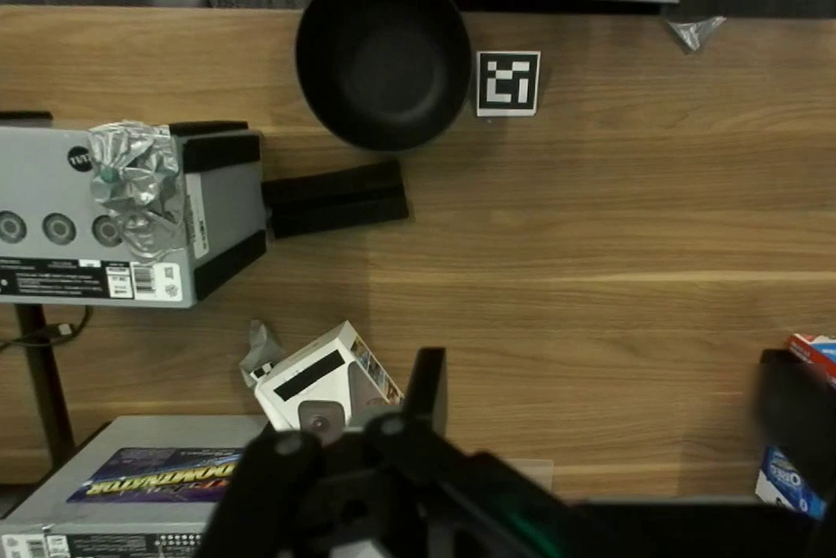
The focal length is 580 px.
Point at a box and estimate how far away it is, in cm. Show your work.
Position in the image: (331, 373)
Opposite edges: (272, 424), (377, 359)
Apparent size = sqrt((377 - 272)^2 + (424 - 359)^2) = 123 px
Actual size: about 14.2 cm
Depth = focal length * actual size / apparent size = 580 * 14.2 / 123 = 67.0 cm
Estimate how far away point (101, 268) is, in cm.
47.3
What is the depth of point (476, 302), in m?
0.714
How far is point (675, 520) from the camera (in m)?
0.091
